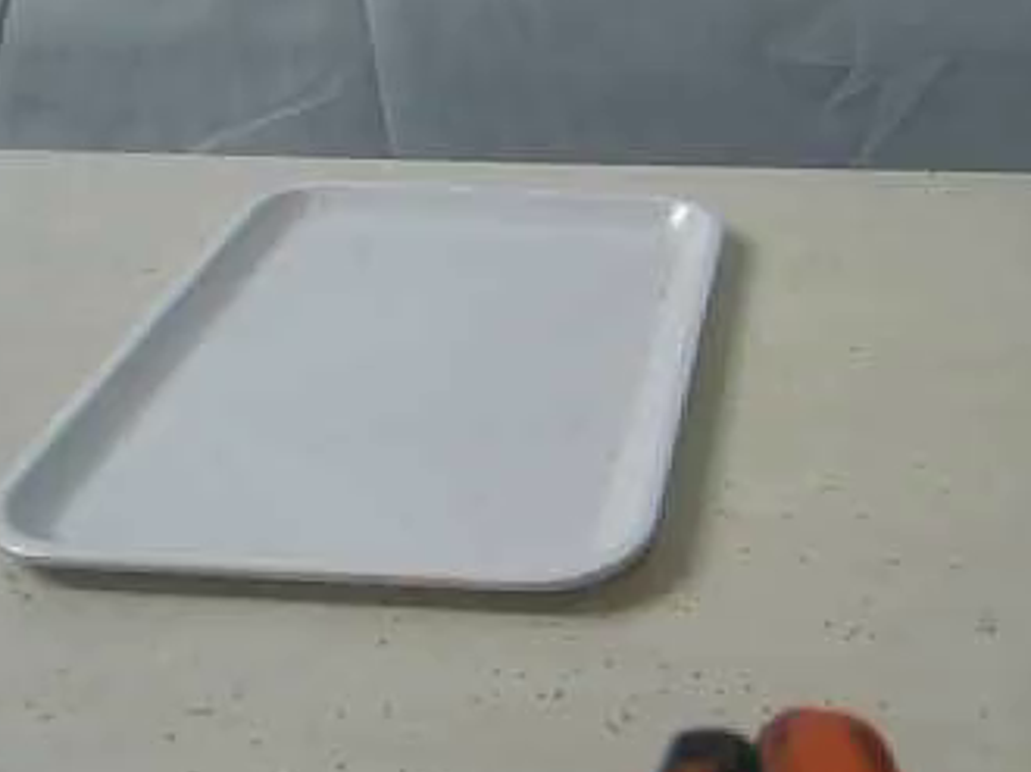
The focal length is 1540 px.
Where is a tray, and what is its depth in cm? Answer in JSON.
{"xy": [379, 386], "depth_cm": 52.1}
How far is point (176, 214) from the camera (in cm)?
63.9
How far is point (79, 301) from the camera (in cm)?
57.4
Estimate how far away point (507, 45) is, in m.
0.781
